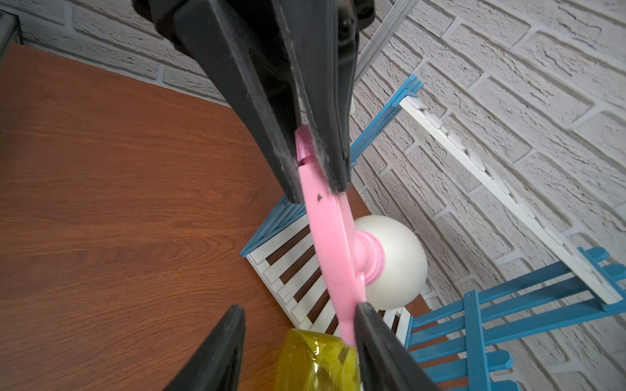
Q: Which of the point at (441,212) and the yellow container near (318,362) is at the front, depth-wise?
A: yellow container near (318,362)
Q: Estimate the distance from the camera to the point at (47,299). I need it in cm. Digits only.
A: 20.3
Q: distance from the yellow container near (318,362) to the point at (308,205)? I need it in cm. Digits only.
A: 20.0
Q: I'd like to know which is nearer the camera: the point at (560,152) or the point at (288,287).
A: point at (288,287)
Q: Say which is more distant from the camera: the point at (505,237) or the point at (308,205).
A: point at (505,237)
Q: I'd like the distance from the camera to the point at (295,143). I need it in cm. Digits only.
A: 10.0
